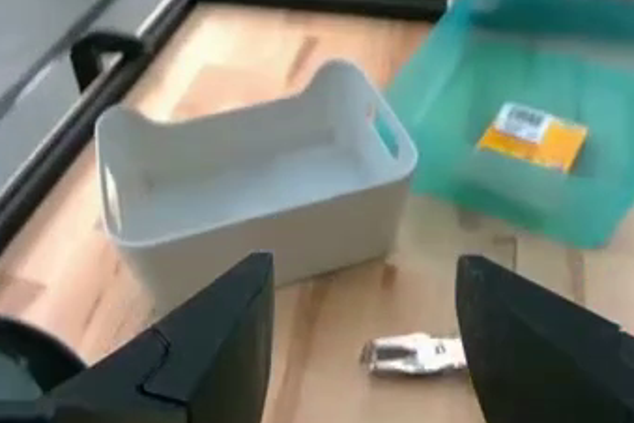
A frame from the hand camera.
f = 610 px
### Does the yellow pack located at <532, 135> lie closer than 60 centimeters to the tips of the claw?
Yes

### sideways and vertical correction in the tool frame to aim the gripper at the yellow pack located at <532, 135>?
Right: 16.8 centimeters / down: 8.4 centimeters

